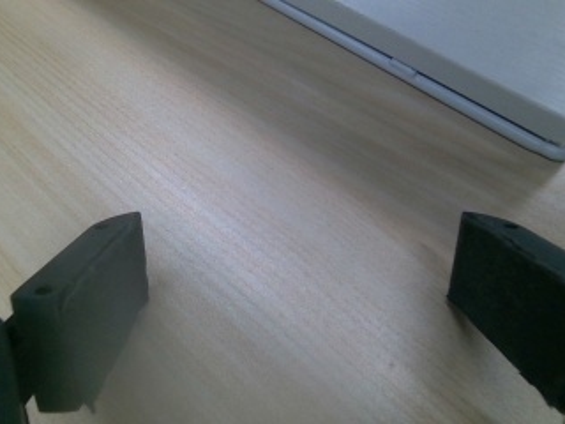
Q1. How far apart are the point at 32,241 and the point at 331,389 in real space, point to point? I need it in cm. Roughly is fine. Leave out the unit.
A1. 9

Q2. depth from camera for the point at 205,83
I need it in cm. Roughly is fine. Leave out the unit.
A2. 14

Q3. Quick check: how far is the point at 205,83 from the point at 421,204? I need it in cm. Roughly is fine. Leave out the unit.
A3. 8

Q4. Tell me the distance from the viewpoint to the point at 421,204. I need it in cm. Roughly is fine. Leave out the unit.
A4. 12

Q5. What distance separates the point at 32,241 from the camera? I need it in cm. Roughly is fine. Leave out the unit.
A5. 11

